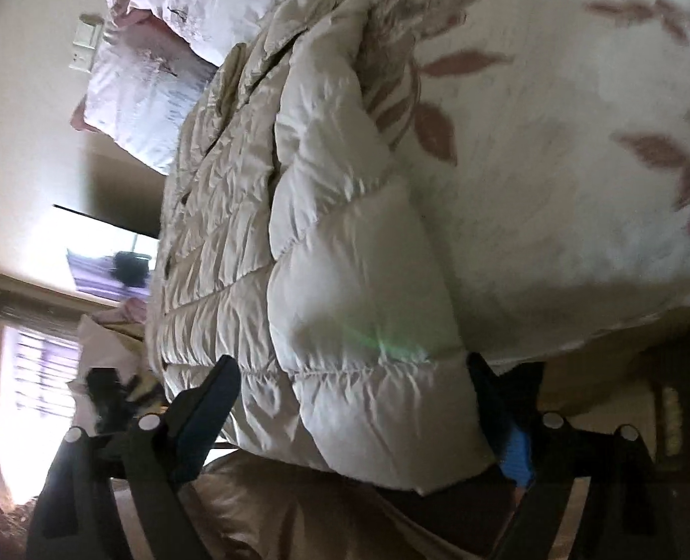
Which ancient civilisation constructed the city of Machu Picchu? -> The Inca civilisation
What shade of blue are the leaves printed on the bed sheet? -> The leaves printed on the sheet are not blue; they are reddish-brown.
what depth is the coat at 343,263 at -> ~9.8 cm
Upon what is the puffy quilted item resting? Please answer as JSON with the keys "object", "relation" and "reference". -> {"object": "puffy quilted item", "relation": "on", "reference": "bed"}
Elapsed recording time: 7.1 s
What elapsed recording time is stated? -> 7.1 s
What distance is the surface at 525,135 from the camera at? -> ~8.1 cm
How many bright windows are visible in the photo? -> One window
